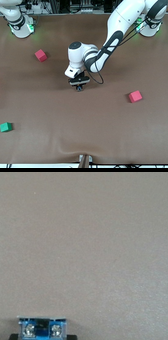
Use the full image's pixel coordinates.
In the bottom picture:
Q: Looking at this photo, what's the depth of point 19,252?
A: 182 mm.
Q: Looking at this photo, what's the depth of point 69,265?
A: 185 mm.
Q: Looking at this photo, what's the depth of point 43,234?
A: 189 mm.
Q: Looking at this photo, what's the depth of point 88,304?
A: 179 mm.
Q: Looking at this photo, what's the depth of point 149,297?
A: 189 mm.
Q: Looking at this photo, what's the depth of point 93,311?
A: 179 mm.
